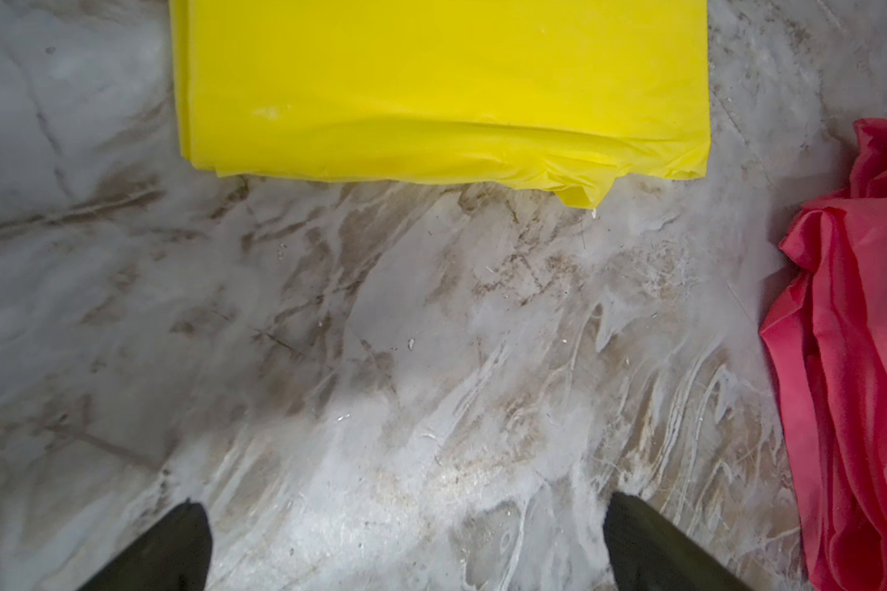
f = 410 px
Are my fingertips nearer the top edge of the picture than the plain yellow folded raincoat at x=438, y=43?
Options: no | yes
no

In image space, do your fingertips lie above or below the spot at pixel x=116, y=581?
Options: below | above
above

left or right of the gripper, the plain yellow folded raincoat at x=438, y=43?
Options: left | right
right

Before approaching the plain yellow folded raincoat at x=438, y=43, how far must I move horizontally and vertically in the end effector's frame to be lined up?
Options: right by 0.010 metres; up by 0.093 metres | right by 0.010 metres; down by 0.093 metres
right by 0.010 metres; up by 0.093 metres

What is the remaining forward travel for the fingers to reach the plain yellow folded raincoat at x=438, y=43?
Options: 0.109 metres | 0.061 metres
0.109 metres

